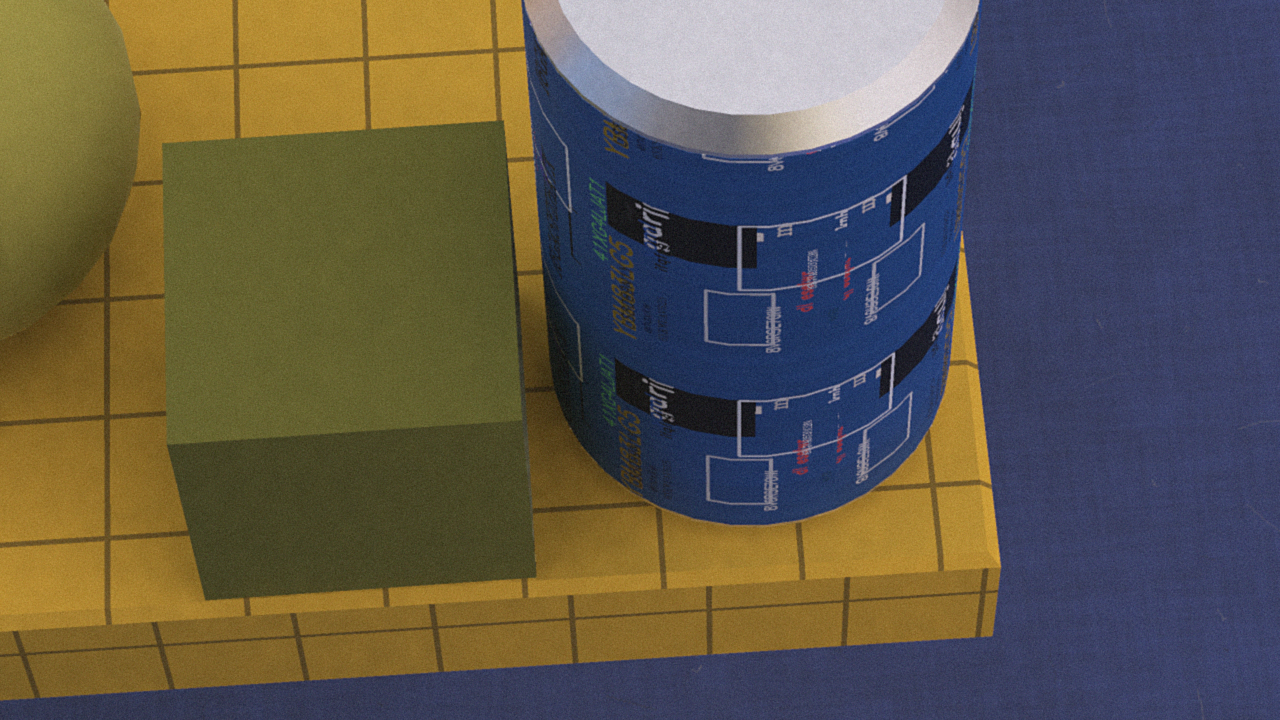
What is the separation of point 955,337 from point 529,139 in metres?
0.082

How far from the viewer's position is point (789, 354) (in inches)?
25.35

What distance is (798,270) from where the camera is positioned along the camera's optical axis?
2.042 feet

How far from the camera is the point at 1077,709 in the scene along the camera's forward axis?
54.68 inches

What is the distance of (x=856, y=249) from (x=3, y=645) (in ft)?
0.546

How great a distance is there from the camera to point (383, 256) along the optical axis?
66.2 cm

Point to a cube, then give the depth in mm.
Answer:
(346, 360), 653 mm

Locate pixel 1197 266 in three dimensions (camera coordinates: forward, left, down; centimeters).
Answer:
(146.9, -19.1, -3.2)

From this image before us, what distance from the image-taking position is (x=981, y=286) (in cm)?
146.6

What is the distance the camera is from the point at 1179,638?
4.595ft

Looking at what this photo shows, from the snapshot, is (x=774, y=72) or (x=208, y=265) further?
(x=208, y=265)

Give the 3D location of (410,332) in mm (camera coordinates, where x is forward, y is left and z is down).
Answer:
(655, 35, -4)

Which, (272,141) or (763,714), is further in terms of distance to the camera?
(763,714)

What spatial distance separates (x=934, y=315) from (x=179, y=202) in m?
0.119

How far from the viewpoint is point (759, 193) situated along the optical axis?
60.2 cm

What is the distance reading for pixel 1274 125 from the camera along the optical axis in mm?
1496

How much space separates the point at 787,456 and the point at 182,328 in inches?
3.80

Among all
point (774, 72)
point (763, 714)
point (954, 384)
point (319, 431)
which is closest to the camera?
point (774, 72)
